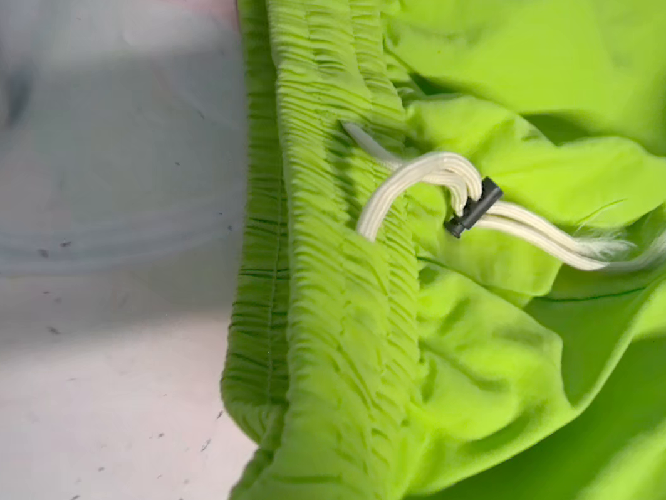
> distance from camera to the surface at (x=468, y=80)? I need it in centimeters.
19.5 cm
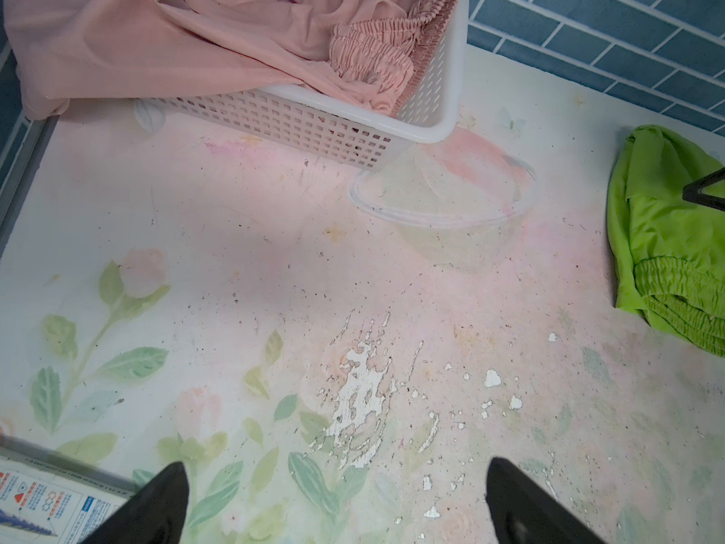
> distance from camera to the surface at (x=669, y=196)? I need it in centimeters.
49.6 cm
